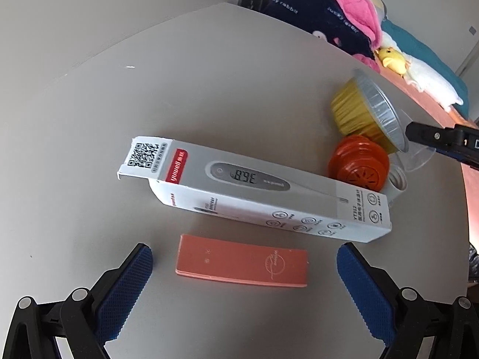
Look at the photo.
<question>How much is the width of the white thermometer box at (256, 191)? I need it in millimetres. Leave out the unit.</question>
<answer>35</answer>
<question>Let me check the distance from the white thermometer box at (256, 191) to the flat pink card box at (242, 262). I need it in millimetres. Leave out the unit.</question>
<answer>36</answer>
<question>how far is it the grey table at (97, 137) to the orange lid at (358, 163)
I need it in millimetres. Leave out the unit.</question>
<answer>179</answer>
